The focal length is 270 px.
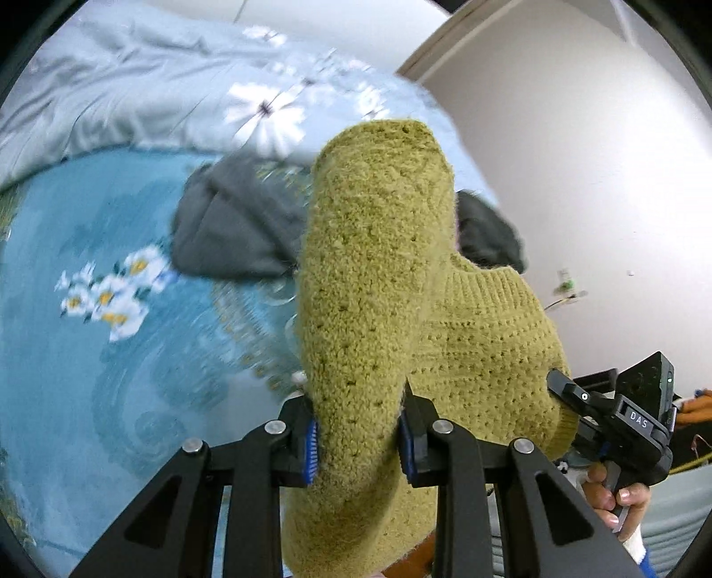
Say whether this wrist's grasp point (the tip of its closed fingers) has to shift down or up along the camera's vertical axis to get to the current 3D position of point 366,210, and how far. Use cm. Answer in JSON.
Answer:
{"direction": "up", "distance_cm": 7.1}

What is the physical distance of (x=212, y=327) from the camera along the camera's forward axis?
0.329 m

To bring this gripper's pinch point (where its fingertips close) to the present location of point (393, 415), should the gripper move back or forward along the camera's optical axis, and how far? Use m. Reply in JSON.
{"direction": "back", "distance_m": 0.044}

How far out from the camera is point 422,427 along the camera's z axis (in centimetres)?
8.1

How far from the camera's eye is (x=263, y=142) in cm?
42.3

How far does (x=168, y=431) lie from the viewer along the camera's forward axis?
260mm

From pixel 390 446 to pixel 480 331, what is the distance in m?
0.104

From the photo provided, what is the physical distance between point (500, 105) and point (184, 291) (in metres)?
2.482

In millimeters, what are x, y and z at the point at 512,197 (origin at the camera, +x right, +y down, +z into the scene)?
(1221, -913, 1696)

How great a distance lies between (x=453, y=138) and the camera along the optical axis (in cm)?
86.7

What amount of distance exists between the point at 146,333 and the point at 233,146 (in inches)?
14.25

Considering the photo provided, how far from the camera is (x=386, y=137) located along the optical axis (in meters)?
0.091

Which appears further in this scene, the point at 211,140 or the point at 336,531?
the point at 211,140

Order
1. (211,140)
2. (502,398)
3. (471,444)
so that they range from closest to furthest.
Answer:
(471,444)
(502,398)
(211,140)

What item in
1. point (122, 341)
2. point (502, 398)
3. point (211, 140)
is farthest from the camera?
point (211, 140)

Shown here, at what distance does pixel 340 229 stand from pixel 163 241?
38.0cm

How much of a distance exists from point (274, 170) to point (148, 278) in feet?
1.016

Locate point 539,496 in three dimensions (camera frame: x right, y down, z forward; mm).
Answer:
(46, 45, 43)

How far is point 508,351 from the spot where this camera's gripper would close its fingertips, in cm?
10.2

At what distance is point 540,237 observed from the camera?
159.9 centimetres

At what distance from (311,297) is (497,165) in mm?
2315

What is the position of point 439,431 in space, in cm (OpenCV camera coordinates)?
(2.7, 3.6, 7.6)

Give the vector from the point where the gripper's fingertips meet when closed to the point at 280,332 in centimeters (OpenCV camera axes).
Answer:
(-10.5, -1.0, 24.6)

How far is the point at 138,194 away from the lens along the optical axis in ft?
1.051

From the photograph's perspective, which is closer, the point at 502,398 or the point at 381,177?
the point at 381,177

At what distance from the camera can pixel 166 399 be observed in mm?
271

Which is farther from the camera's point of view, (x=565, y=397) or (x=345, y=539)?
(x=565, y=397)
